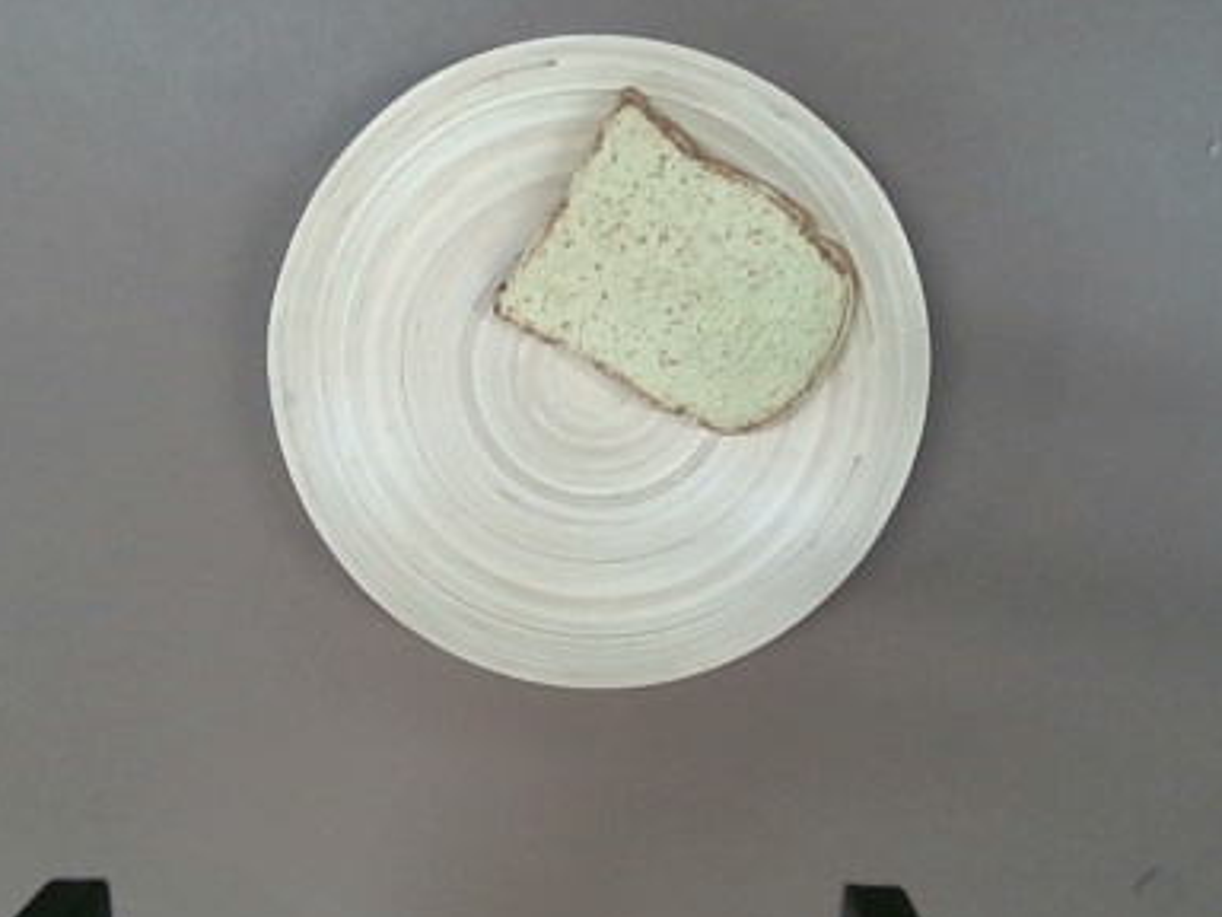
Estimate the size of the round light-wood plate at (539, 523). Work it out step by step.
Actual span ≈ 29.9 cm
Opposite edges: (305, 214), (891, 508)
Apparent span = sqrt((891 - 305)^2 + (508 - 214)^2) = 656 px
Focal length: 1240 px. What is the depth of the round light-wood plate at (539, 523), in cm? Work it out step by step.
Distance from the camera = focal length * actual span / apparent span = 1240 * 29.9 / 656 = 56.5 cm
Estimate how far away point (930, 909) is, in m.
0.671
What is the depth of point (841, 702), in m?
0.644
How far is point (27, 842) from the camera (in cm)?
69.2
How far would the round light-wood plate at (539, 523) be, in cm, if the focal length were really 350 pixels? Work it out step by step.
Distance from the camera = focal length * actual span / apparent span = 350 * 29.9 / 656 = 16.0 cm
